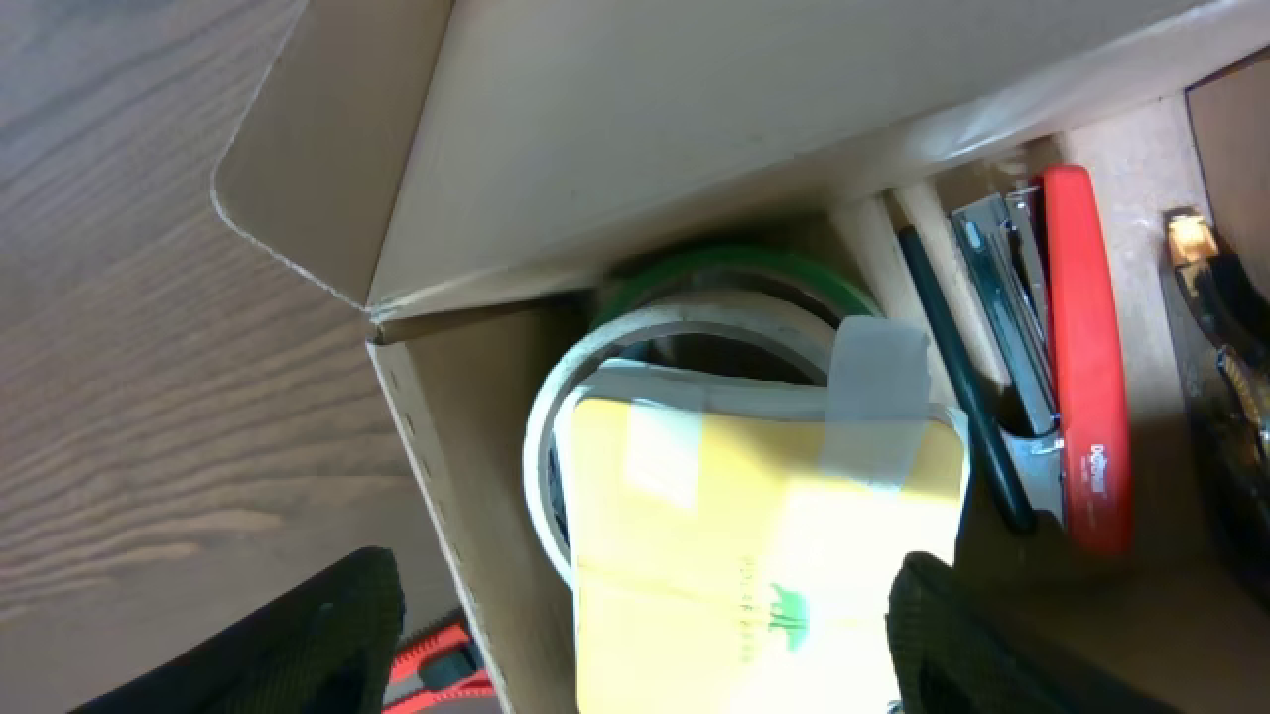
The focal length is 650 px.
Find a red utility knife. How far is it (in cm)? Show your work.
Pixel: (1082, 336)
Edges: (1071, 164), (1104, 552)
Apparent span = sqrt((1104 - 1071)**2 + (552 - 164)**2) = 389 px
True span ~ 9.8 cm
Depth = focal length * true span / apparent span = 650 * 9.8 / 389 = 16.4 cm
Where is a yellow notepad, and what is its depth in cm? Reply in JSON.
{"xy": [739, 548], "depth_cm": 11.7}
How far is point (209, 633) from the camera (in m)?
0.33
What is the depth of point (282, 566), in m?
0.30
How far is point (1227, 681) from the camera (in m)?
0.14
